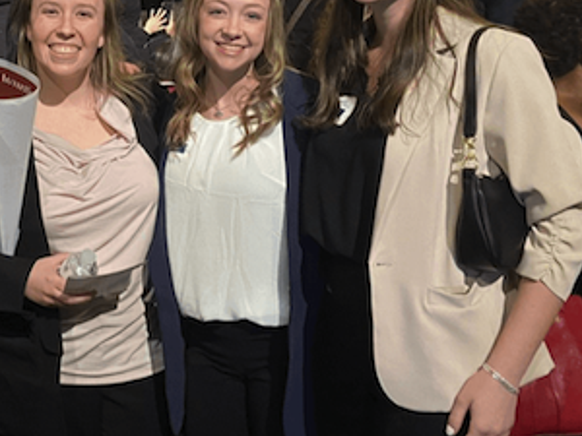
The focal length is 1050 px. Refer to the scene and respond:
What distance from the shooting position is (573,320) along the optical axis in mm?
2450

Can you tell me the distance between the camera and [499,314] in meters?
1.90

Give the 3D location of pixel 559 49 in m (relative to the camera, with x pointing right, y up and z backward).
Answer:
(0.66, 0.42, -2.72)

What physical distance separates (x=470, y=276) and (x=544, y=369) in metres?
0.28

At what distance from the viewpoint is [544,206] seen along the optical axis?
179cm

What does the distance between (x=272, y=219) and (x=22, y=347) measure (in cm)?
56

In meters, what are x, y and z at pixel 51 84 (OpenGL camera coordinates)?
(-0.50, 0.28, -2.17)

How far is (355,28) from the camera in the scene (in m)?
2.06

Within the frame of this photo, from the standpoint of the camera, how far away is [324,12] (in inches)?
83.6

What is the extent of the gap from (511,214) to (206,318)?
677 mm

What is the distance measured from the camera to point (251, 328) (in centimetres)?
219

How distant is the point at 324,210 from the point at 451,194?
27 centimetres

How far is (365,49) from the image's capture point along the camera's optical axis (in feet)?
6.75

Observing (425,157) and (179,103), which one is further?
(179,103)

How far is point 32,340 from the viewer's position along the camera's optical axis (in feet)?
6.73

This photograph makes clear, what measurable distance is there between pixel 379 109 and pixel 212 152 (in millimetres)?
446

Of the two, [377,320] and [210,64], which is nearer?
[377,320]

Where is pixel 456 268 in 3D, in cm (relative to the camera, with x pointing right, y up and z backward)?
(28, -8, -187)

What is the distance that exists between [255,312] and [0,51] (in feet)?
5.62

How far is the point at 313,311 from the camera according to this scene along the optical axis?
215 cm
